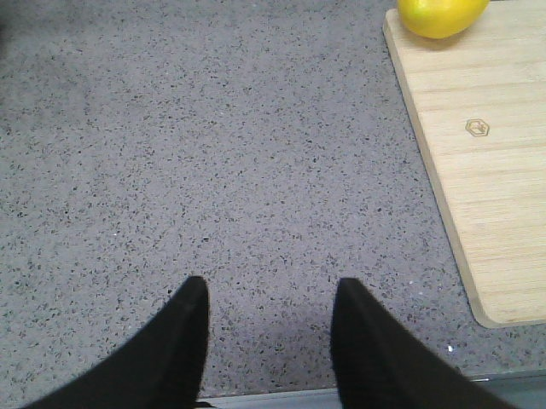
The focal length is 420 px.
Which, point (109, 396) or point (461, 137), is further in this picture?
point (461, 137)

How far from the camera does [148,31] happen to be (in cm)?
39.7

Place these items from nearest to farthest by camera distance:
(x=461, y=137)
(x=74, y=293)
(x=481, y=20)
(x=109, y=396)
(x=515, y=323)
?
(x=109, y=396)
(x=515, y=323)
(x=74, y=293)
(x=461, y=137)
(x=481, y=20)

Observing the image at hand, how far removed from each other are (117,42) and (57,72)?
59 mm

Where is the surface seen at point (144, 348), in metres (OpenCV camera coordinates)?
(-0.023, 0.029, 0.077)

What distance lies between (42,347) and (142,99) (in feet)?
0.659

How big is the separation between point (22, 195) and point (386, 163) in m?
0.273

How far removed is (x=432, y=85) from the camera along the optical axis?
0.335 m

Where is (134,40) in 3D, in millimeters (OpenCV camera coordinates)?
(-129, -136, 392)

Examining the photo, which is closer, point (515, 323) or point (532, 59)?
point (515, 323)

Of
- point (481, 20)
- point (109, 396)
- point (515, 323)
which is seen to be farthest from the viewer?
point (481, 20)

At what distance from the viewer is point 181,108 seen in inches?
13.87

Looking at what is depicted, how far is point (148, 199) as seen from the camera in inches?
12.26

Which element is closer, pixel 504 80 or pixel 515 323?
pixel 515 323

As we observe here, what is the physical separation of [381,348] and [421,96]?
0.287 m

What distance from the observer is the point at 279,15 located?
0.405 meters

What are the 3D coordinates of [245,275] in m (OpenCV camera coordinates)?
(-0.019, 0.059, 0.282)

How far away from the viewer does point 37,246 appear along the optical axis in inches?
11.63

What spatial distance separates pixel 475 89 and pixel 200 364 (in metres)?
0.313

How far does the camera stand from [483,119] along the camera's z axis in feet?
1.045

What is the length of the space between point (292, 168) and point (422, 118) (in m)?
0.105

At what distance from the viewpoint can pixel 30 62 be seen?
1.248 ft

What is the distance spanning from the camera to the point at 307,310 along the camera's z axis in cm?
27.0
